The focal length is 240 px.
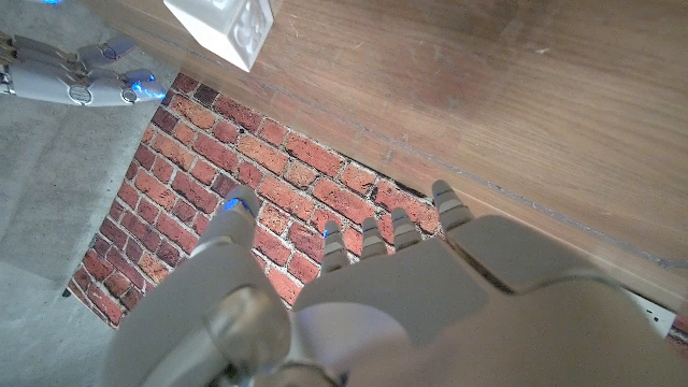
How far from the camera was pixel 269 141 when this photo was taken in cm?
72.7

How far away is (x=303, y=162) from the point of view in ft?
2.271

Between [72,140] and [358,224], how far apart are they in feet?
2.999

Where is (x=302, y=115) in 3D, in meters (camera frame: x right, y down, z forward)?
(-0.076, -0.165, 0.510)

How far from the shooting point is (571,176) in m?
0.213

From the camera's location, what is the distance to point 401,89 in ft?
0.739

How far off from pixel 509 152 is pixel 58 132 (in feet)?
3.651

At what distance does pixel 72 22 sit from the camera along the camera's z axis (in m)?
0.645

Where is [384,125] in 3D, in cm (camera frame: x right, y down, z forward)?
(6.2, -9.3, 32.4)

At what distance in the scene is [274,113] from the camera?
2.101ft

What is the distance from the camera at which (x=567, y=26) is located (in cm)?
10.9

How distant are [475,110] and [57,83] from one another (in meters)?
0.336

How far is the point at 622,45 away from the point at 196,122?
939 millimetres

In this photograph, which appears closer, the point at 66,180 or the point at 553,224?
the point at 553,224

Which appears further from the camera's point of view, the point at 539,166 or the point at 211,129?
the point at 211,129

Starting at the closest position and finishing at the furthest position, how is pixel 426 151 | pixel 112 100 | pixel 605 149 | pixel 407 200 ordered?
pixel 605 149 → pixel 112 100 → pixel 426 151 → pixel 407 200

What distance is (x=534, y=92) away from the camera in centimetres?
15.1
